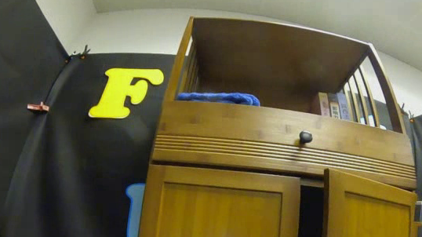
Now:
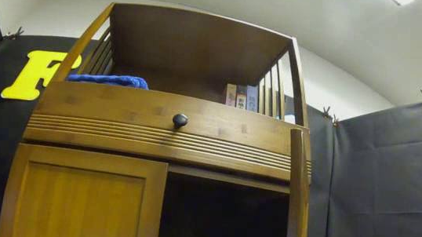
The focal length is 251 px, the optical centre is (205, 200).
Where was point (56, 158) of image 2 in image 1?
[194, 178]
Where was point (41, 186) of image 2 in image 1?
[181, 205]
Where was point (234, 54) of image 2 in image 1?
[320, 63]
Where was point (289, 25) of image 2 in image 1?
[342, 23]
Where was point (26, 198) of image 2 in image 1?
[165, 218]
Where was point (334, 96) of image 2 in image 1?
[406, 92]
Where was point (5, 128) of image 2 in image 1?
[101, 147]
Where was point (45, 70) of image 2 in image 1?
[130, 87]
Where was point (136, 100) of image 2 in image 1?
[258, 117]
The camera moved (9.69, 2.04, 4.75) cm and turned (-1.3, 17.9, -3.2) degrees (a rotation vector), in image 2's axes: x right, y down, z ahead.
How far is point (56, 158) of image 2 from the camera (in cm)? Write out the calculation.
In image 1: (194, 178)
Lens distortion: too large to triangulate
Depth ≈ 36.1 cm
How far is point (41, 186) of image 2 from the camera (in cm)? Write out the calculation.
In image 1: (181, 205)
Lens distortion: too large to triangulate
Depth ≈ 34.9 cm
